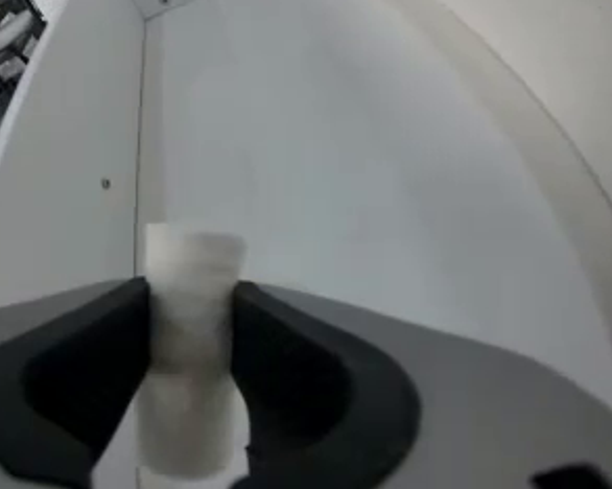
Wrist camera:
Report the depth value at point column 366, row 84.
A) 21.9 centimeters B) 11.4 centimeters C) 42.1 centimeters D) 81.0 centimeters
A
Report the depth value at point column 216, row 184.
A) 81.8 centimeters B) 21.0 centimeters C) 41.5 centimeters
B
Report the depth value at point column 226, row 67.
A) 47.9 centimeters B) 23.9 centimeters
B
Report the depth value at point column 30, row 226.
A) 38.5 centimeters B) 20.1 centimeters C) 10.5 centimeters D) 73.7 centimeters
C
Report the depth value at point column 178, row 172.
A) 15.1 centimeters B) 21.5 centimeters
B
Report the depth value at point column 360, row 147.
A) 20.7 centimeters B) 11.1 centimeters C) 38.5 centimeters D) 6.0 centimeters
A
